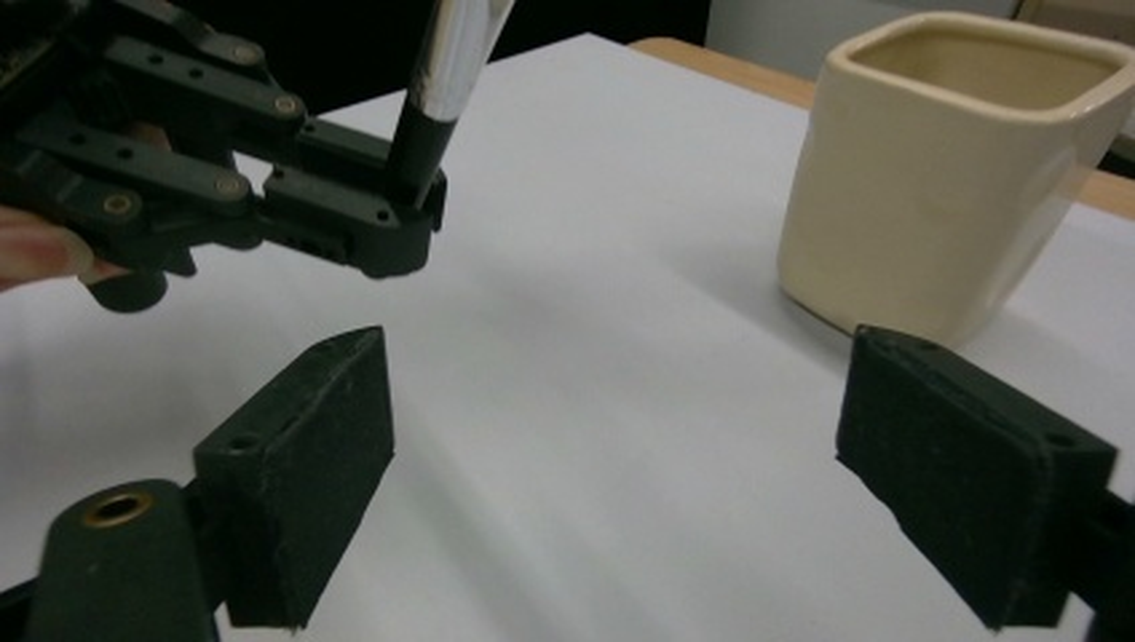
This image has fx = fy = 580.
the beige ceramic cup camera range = 7 inches
